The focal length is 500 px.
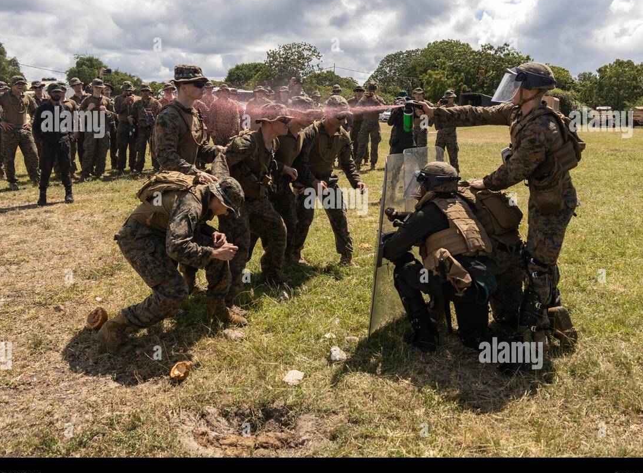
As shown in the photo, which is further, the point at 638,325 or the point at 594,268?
the point at 594,268

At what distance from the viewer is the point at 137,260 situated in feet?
14.0

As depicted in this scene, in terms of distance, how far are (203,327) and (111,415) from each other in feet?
4.56

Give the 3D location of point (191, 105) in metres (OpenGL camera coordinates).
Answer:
(-1.42, 1.43, -5.46)

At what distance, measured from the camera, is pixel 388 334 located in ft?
15.3

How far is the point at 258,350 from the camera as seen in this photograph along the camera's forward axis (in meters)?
4.41

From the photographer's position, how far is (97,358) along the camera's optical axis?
4396 millimetres

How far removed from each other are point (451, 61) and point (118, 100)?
53.6 m

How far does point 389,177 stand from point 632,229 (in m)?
5.45

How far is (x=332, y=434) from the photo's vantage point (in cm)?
340

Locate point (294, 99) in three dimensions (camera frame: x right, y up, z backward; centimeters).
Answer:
(-35, 174, -635)

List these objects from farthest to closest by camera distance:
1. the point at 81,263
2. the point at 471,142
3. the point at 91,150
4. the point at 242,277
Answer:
the point at 471,142, the point at 91,150, the point at 81,263, the point at 242,277

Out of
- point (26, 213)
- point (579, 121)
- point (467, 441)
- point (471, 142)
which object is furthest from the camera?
point (579, 121)

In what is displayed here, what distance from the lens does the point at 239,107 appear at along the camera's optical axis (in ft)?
31.9

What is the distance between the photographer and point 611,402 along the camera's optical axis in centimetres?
361

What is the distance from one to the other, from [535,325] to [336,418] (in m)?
1.90

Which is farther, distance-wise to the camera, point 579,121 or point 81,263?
point 579,121

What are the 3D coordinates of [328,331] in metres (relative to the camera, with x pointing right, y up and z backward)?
(0.06, -0.91, -4.80)

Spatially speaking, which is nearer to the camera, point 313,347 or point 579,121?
point 313,347

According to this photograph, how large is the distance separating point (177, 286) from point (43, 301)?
2214 mm

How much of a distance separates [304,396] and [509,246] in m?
2.24

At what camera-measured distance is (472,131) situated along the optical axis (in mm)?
32038

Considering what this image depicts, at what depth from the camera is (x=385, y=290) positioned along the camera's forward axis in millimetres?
4651
